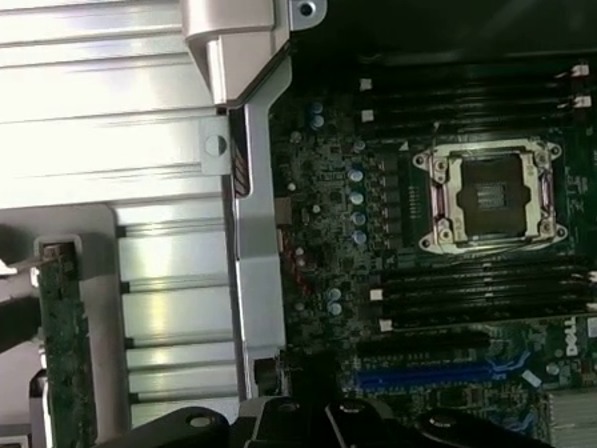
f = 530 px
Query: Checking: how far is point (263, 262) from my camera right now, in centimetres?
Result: 20.4 cm
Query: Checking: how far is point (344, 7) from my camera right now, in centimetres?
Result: 21.7 cm
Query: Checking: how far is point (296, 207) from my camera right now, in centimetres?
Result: 35.2 cm
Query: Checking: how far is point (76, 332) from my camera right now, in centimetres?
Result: 32.3 cm
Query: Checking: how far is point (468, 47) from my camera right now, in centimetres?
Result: 33.3 cm
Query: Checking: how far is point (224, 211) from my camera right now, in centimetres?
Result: 33.7 cm
